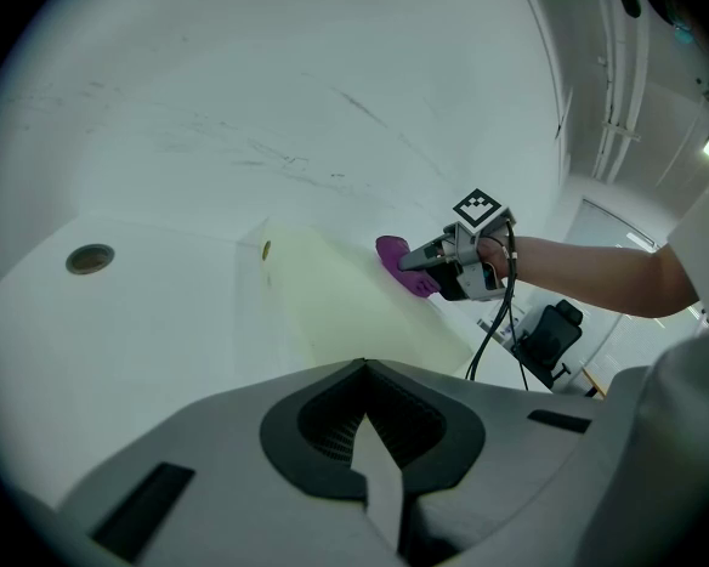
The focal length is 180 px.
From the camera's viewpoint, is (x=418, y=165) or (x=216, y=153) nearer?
(x=216, y=153)

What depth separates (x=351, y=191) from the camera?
34.5 cm

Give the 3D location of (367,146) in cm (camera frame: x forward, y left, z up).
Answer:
(29.9, -2.1, 26.3)

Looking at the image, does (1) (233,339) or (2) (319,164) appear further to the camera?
(2) (319,164)

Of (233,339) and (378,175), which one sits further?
(378,175)

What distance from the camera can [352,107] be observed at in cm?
24.3

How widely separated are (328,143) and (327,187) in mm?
79

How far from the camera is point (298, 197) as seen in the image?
1.005ft

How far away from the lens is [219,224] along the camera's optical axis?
0.27 m

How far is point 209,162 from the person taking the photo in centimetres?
20.6

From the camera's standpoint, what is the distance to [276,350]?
0.600ft

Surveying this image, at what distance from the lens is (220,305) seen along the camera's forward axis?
191 millimetres

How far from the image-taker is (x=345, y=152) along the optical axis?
0.29 metres

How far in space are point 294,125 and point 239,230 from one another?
0.650 feet

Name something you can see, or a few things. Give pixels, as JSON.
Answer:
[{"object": "board", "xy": [341, 312]}]

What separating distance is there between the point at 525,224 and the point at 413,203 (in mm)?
1209

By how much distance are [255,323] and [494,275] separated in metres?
0.31

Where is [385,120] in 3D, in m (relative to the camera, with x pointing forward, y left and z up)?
(0.278, -0.056, 0.315)
